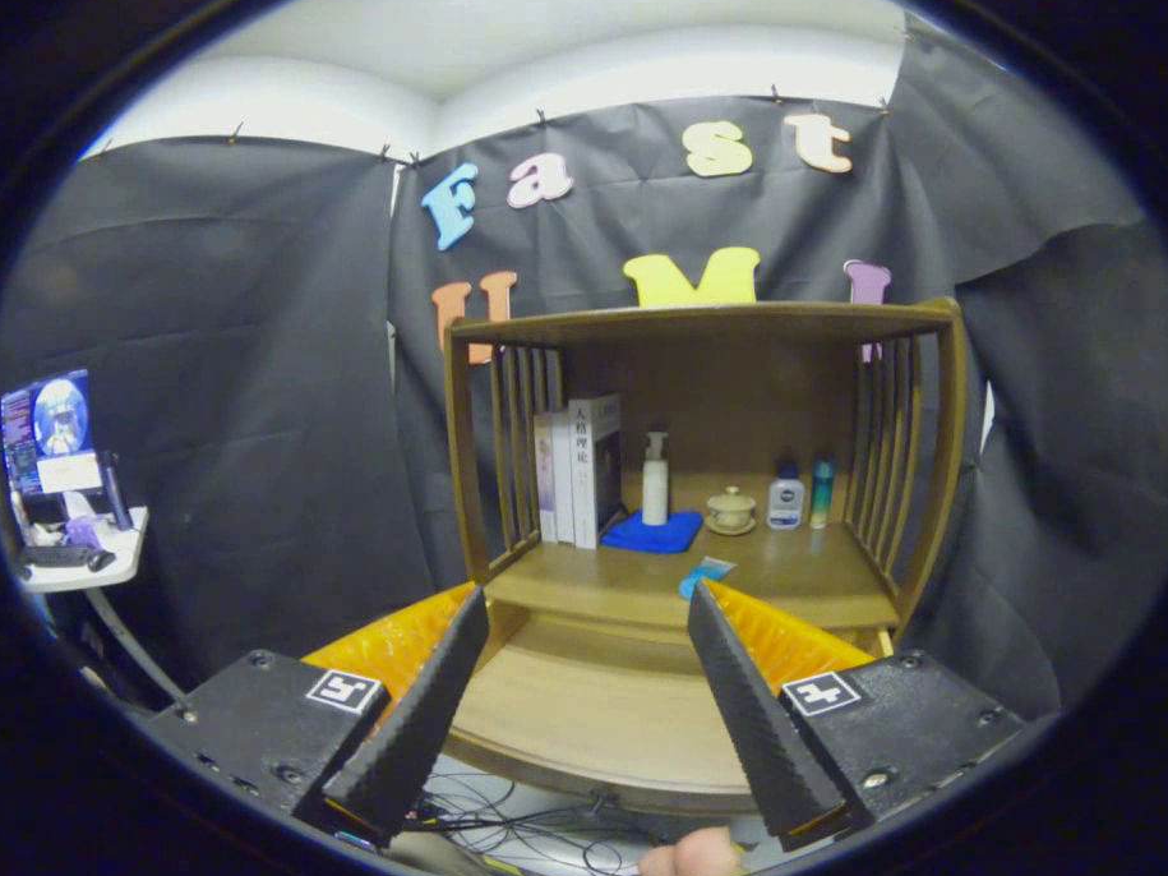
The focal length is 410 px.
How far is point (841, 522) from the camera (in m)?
0.650
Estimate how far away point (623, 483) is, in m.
0.782
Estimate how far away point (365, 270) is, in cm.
115.4
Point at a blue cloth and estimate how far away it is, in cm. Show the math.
Pixel: (641, 538)
Opposite edges: (605, 533), (696, 533)
Size in the image = 696 - 605 = 91 px
Real size ≈ 15.3 cm
Depth = focal length × real size / size in the image = 410 × 15.3 / 91 = 68.9 cm
